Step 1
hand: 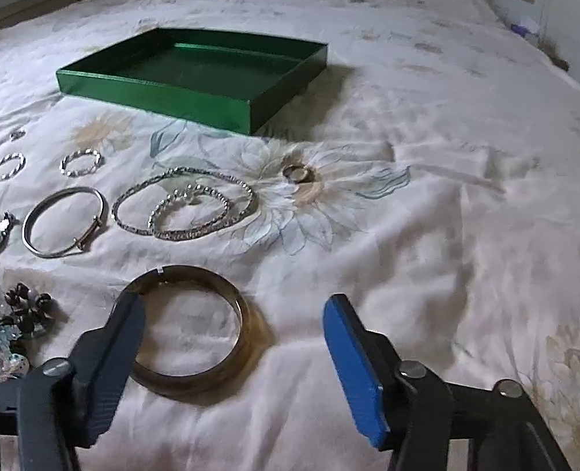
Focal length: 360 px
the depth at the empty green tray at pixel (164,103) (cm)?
31.4
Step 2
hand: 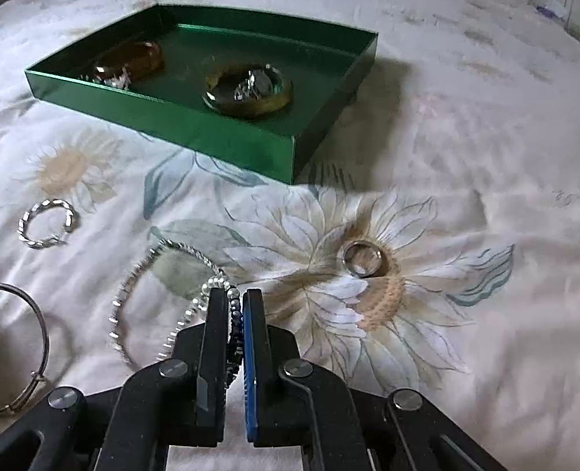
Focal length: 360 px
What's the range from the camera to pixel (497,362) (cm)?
14.1
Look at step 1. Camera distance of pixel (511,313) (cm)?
18.7
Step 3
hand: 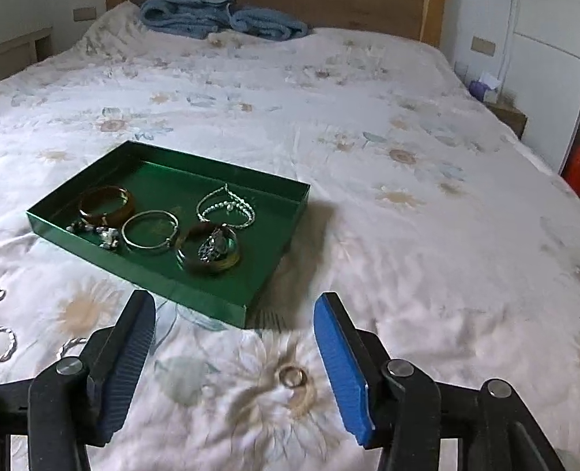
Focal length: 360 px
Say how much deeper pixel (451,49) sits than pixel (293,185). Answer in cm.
121.8
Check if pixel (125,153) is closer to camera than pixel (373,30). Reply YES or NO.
YES
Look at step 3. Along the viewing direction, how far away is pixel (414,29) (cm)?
155.6
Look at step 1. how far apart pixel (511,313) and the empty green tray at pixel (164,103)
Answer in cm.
34.0
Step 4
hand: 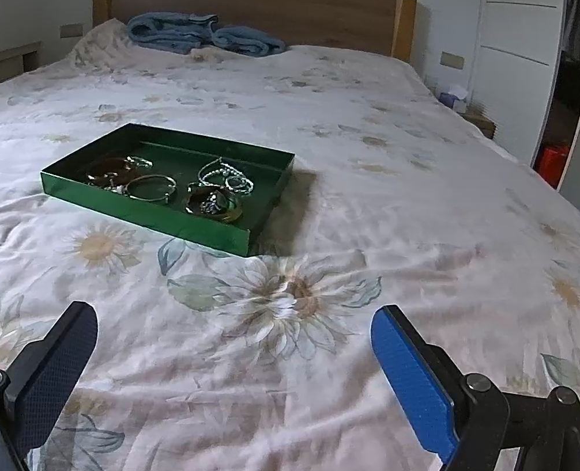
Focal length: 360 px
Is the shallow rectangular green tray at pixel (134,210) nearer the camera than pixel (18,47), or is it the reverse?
shallow rectangular green tray at pixel (134,210)
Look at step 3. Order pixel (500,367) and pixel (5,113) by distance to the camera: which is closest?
pixel (500,367)
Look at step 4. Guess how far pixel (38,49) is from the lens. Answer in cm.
162.7
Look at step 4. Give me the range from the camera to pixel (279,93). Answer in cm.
99.2
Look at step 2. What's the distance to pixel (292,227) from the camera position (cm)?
18.8
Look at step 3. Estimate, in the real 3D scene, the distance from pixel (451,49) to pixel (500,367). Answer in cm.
195.5
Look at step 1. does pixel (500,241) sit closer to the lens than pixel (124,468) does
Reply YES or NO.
NO
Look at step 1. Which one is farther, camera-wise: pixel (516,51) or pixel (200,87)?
pixel (516,51)
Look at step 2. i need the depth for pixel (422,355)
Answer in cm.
14.5
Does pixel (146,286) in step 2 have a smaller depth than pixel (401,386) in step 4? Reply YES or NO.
NO
